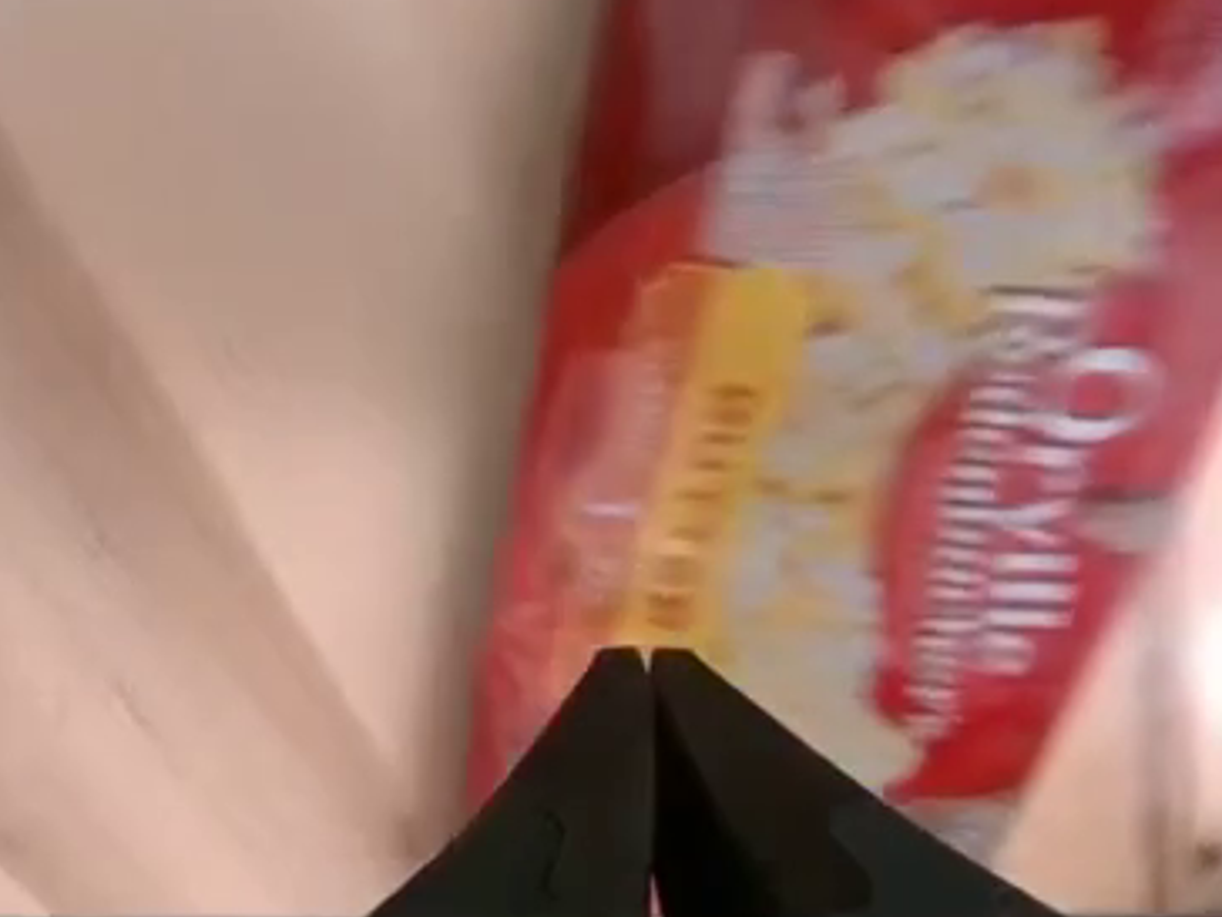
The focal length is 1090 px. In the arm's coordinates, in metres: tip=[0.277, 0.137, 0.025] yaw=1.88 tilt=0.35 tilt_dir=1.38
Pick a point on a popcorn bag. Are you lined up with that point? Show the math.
Popcorn bag: pixel (968, 109)
Spot straight below the gripper: (581, 566)
Error right in the image ≈ 0.041 m
Error up in the image ≈ 0.050 m
Image right, in the arm's axes = (cos(yaw), sin(yaw)) = (cos(1.88), sin(1.88)) = (-0.304, 0.953)
Image up, in the arm's axes = (-sin(yaw), cos(yaw)) = (-0.953, -0.304)
Move = error right × image right + error up × image up = 0.041 × (-0.304, 0.953) + 0.050 × (-0.953, -0.304) = (-0.060, 0.024) m
Goal = tip + move = (0.277, 0.137) + (-0.060, 0.024) = (0.217, 0.161) m
Distance to move = √((-0.060)² + 0.024²) = 0.065 m
Lined up (within 0.02 m)? 0.065 ≥ 0.02, so no
